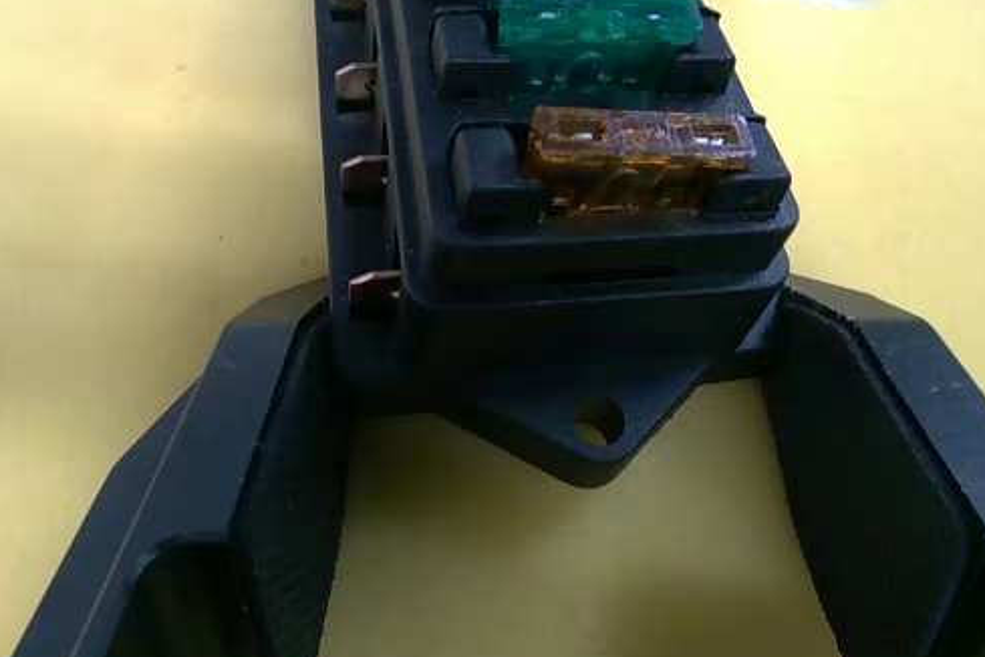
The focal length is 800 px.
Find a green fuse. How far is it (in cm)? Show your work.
Location: (587, 43)
Endpoints: (500, 42), (693, 42)
Apparent span = 693 − 500 = 193 px
True span ≈ 2.0 cm
Distance from the camera = focal length × true span / apparent span = 800 × 2.0 / 193 = 8.3 cm
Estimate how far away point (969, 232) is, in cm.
11.7
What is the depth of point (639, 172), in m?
0.069
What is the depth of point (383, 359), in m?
0.080
